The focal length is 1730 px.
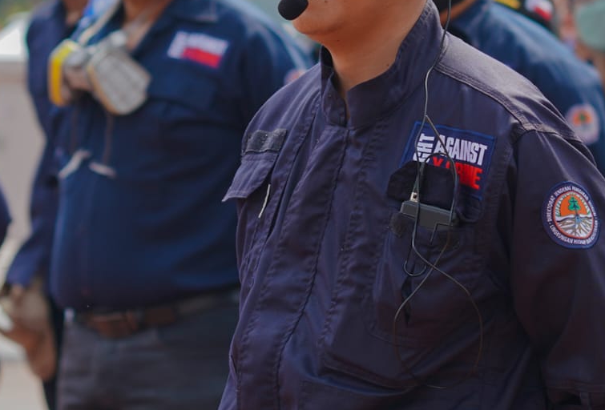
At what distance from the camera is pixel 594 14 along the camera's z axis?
22.0 ft

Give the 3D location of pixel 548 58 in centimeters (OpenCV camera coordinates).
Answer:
(72, -43, 507)

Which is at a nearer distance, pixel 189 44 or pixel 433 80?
pixel 433 80

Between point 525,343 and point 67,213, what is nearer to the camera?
point 525,343

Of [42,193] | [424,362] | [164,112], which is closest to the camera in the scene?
[424,362]

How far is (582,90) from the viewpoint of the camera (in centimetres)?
504

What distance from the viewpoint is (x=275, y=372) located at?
2.71m

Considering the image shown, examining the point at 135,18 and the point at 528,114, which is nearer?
the point at 528,114

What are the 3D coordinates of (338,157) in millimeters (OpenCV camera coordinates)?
(57, -76, 2737)

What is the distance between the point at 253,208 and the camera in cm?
295

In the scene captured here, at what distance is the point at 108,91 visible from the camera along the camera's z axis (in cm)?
474

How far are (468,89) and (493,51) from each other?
236 centimetres

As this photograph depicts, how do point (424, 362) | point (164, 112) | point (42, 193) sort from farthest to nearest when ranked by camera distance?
1. point (42, 193)
2. point (164, 112)
3. point (424, 362)

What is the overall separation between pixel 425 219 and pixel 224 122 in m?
2.21

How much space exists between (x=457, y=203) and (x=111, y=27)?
2638 millimetres

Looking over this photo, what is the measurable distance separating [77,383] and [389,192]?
2280 millimetres

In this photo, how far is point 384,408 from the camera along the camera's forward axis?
2647 mm

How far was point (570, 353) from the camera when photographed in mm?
2660

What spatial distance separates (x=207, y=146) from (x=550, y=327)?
2.17 meters

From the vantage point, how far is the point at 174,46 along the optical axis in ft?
15.7

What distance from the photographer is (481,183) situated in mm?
2630

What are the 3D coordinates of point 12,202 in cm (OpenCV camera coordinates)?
(-195, -1, 1164)

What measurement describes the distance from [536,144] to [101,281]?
2198 millimetres
